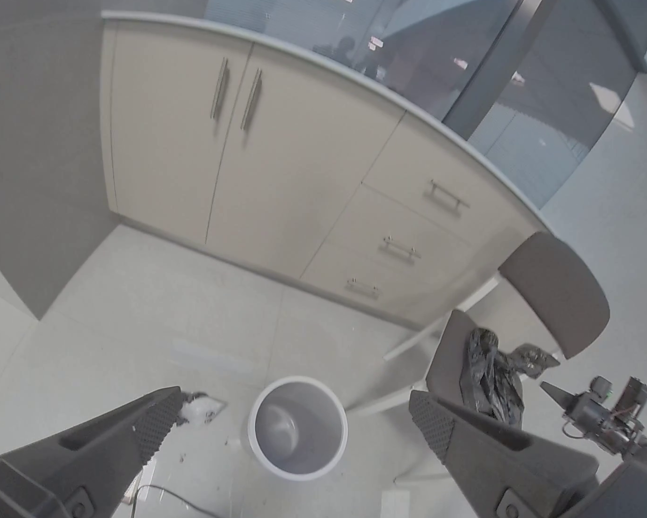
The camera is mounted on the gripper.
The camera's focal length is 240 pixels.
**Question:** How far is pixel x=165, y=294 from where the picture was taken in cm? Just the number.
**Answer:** 73.4

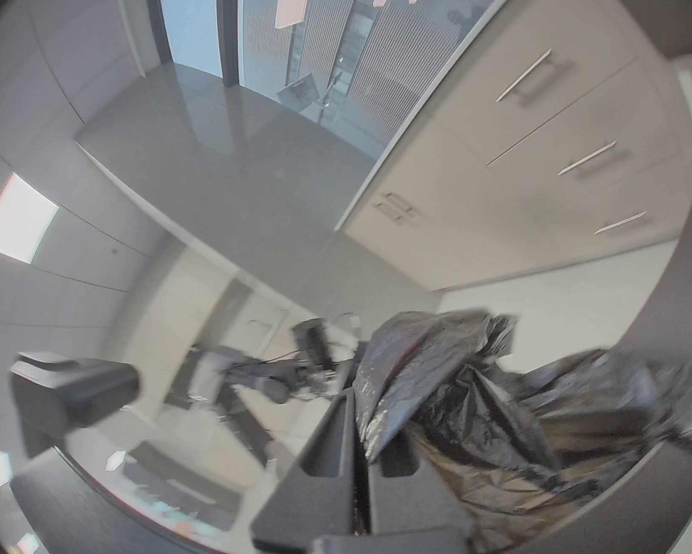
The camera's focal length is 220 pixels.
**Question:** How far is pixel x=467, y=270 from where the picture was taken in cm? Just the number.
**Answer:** 91.0

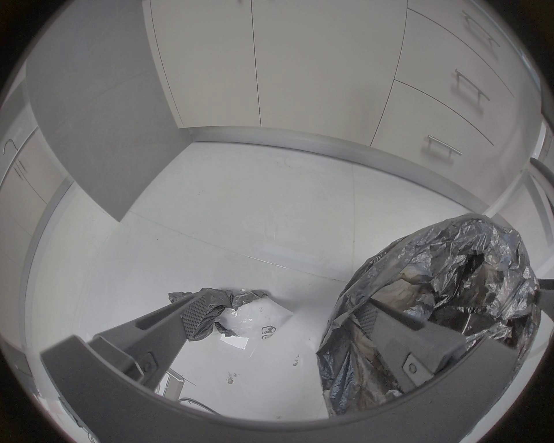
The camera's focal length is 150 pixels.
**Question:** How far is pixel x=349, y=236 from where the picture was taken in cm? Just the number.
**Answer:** 36.1

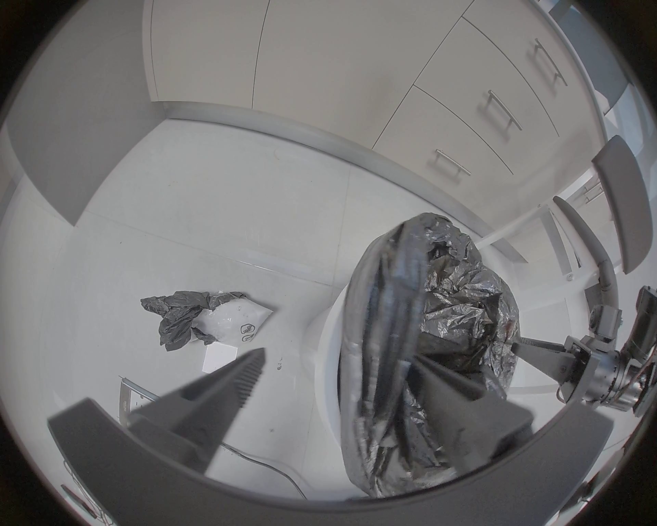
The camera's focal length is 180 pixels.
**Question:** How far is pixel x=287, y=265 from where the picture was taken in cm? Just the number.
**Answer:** 38.2

